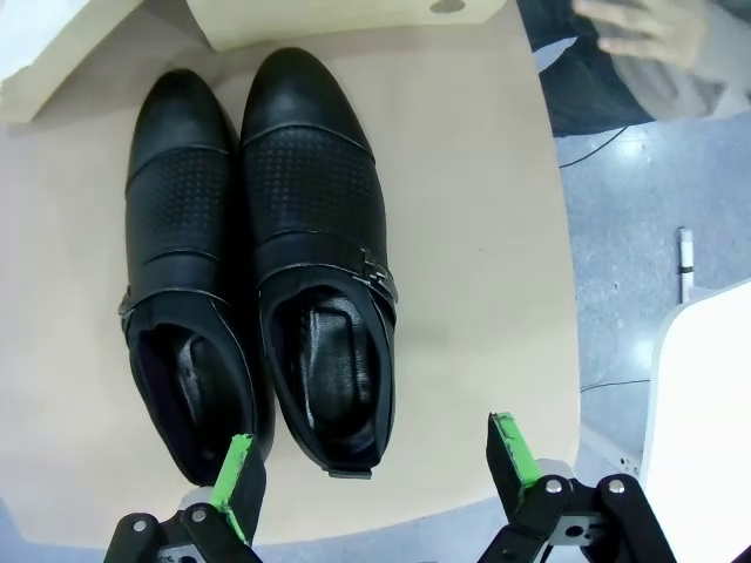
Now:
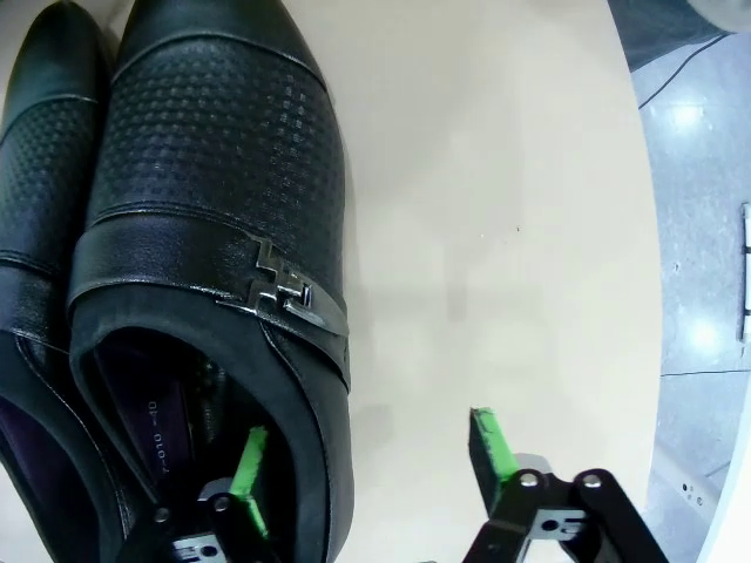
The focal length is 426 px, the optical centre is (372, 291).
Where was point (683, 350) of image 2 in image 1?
[624, 361]
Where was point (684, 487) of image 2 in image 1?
[622, 461]
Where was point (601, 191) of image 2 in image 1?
[530, 225]
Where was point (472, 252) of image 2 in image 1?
[452, 262]
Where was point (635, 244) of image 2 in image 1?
[553, 257]
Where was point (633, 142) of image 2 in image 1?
[552, 194]
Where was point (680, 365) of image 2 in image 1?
[621, 374]
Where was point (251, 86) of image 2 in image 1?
[343, 163]
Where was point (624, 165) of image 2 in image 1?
[546, 209]
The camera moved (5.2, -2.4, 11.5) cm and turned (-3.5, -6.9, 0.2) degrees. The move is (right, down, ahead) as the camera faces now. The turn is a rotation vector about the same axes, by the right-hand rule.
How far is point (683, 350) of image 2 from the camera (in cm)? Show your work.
In image 1: (624, 361)
Lens distortion: too large to triangulate
Estimated depth ≈ 112.4 cm
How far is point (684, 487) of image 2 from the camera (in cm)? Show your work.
In image 1: (622, 461)
Lens distortion: too large to triangulate
Estimated depth ≈ 40.0 cm
